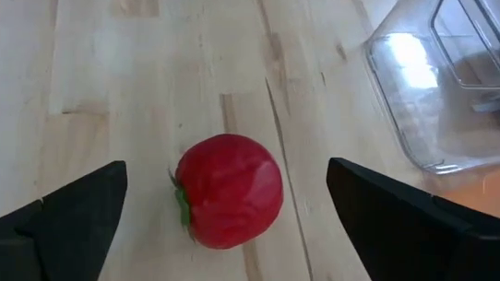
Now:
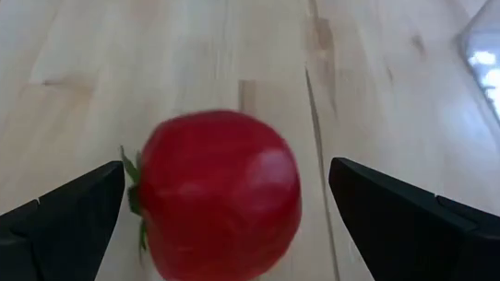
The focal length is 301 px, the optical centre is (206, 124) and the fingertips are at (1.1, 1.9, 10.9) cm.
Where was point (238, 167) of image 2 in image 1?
[248, 176]
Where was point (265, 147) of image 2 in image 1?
[263, 163]
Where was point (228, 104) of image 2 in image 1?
[215, 116]
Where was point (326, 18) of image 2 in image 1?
[276, 32]
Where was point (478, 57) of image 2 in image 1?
[379, 60]
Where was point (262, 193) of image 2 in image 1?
[263, 189]
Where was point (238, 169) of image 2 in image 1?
[248, 178]
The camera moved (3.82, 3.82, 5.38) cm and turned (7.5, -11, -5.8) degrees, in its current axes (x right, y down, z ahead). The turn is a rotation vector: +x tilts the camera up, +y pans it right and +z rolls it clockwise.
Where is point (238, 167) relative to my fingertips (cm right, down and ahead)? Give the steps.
Match in image 1: (248, 176)
Lens distortion: small
Corrected for the turn = (248, 176) rotated by (-7.5, 11, 5.8) degrees = (304, 229)
Disparity in x = 304 - 238 = 66 px
Pixels from centre = 304 - 206 = 98 px
Depth = (focal length * move right - pixels from centre * move ahead) / disparity = (301 * 3.82 - 98 * 5.38) / 66 = (1149.82 - 527.24) / 66 = 622.58 / 66 = 9.4 cm
Right of the camera = (x - centre x) * depth / focal length = (238 - 206) * 9.4 / 301 = 1.0 cm
Down from the camera = (y - centre y) * depth / focal length = (167 - 124) * 9.4 / 301 = 1.3 cm
Offset = (right, down, depth) - fingertips = (1.0, 1.3, 9.4) - (1.1, 1.9, 10.9) = (-0.1, -0.6, -1.5) cm
Between the fingers? maybe
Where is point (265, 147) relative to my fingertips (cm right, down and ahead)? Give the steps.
Match in image 1: (263, 163)
Lens distortion: small
Corrected for the turn = (263, 163) rotated by (-7.5, 11, 5.8) degrees = (322, 217)
Disparity in y = 217 - 147 = 70 px
Pixels from centre = 217 - 124 = 93 px
Depth = (focal length * move down - pixels from centre * move ahead) / disparity = (301 * 3.82 - 93 * 5.38) / 70 = (1149.82 - 500.34) / 70 = 649.48 / 70 = 9.3 cm
Right of the camera = (x - centre x) * depth / focal length = (265 - 206) * 9.3 / 301 = 1.8 cm
Down from the camera = (y - centre y) * depth / focal length = (147 - 124) * 9.3 / 301 = 0.7 cm
Offset = (right, down, depth) - fingertips = (1.8, 0.7, 9.3) - (1.1, 1.9, 10.9) = (0.7, -1.2, -1.6) cm
Between the fingers? maybe
